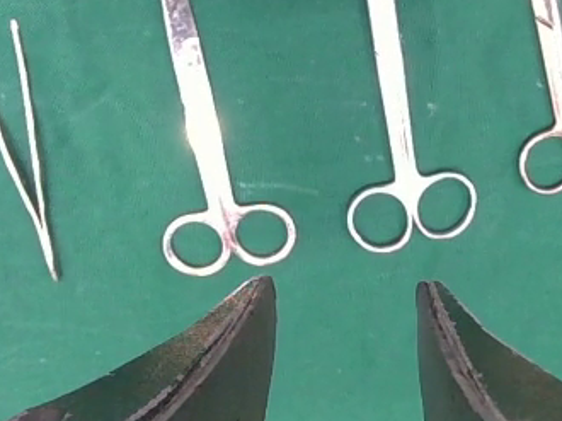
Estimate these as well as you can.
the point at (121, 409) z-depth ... 8.0 centimetres
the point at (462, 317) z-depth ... 11.2 centimetres
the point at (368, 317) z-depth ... 30.0 centimetres
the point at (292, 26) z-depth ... 24.0 centimetres
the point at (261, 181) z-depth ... 26.7 centimetres
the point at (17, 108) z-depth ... 25.1 centimetres
